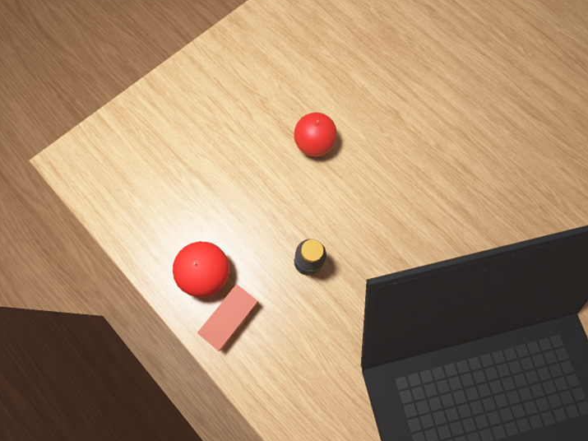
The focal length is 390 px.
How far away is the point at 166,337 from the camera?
1.473 metres

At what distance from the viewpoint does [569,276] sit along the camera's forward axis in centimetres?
51.6

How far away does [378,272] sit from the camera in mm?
626

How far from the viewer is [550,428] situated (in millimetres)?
561

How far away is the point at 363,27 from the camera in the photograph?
29.86 inches

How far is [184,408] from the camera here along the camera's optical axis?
1.408 meters

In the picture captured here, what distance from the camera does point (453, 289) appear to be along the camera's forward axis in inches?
18.50

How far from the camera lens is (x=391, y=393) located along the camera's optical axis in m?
0.565

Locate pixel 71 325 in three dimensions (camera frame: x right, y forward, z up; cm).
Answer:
(-69.3, 119.2, -32.7)

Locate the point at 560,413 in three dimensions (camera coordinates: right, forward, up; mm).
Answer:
(384, 566, -278)

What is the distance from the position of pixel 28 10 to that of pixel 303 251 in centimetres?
215.2

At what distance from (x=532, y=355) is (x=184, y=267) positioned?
1.743 ft

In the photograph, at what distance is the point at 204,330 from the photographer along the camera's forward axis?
1.841ft

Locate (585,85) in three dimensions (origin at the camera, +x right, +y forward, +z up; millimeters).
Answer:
(546, 738, 251)

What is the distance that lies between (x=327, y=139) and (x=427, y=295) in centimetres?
29.2

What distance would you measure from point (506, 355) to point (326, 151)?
0.416m

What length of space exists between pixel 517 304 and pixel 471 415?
0.174 metres
